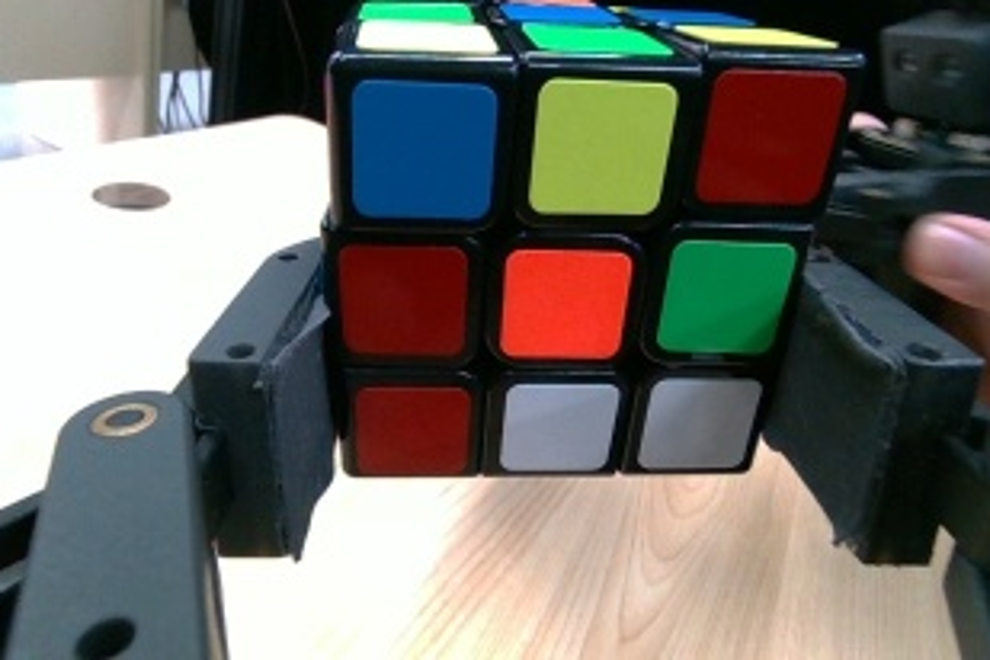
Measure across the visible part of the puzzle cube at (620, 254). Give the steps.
Physical size ≈ 5.9 cm
Edges: (328, 217), (801, 278)
Size in pixels = √((801 − 328)² + (278 − 217)²) = 477 px
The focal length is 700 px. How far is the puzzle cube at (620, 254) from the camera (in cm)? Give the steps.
Depth = focal length × physical size / size in pixels = 700 × 5.9 / 477 = 8.7 cm
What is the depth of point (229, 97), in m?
1.498
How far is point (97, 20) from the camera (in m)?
1.630
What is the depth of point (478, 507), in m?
0.283
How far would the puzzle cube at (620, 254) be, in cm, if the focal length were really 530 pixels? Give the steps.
Depth = focal length × physical size / size in pixels = 530 × 5.9 / 477 = 6.6 cm
